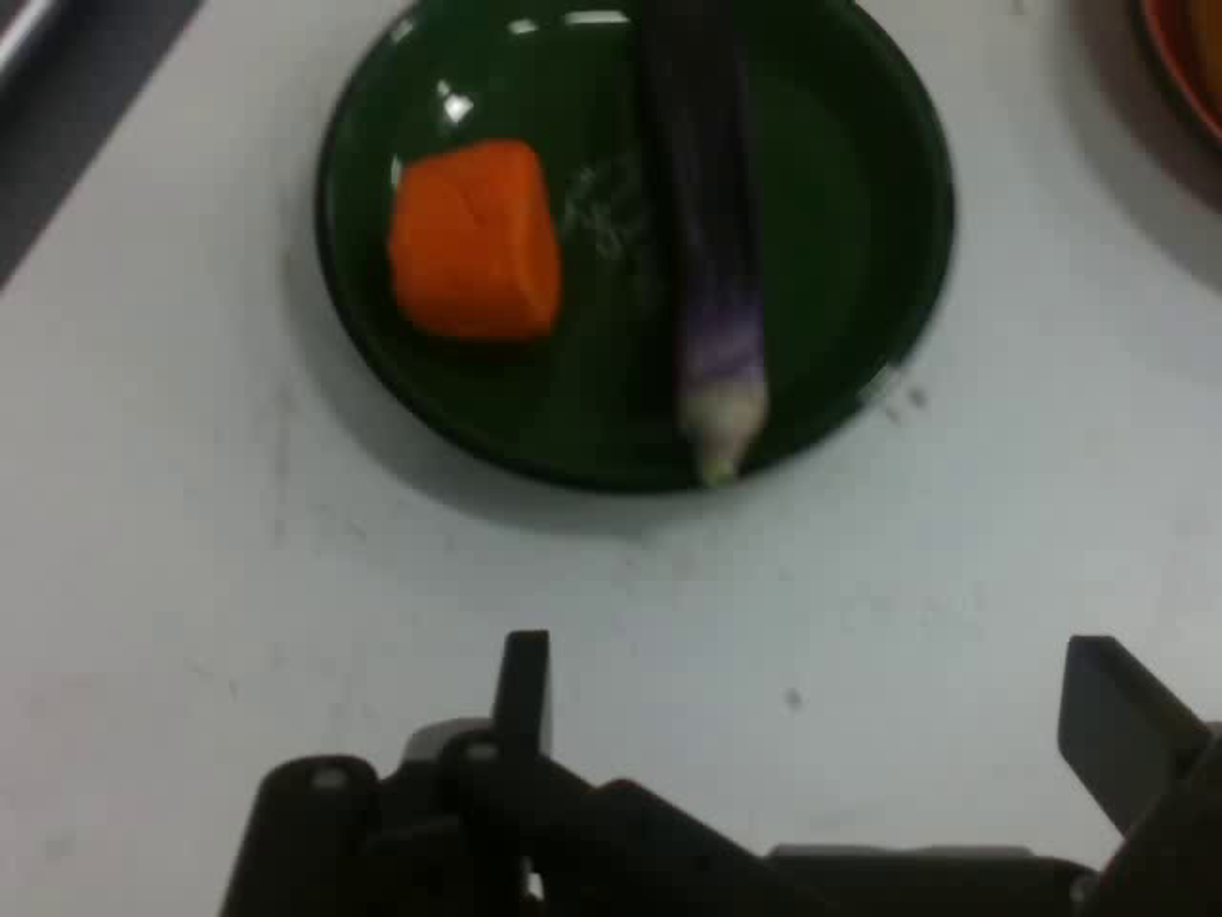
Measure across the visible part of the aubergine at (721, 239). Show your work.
True span ≈ 2.7 cm
Endpoints: (674, 244), (756, 236)
Span in the image = √((756 - 674)² + (244 - 236)²) = 82 px
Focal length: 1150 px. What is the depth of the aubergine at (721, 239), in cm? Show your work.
Distance from the camera = focal length · true span / span in the image = 1150 · 2.7 / 82 = 37.9 cm
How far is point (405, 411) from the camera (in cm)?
40.4
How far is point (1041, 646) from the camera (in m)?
0.378
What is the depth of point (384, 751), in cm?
36.9
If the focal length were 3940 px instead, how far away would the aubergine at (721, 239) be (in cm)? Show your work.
Distance from the camera = focal length · true span / span in the image = 3940 · 2.7 / 82 = 129.7 cm
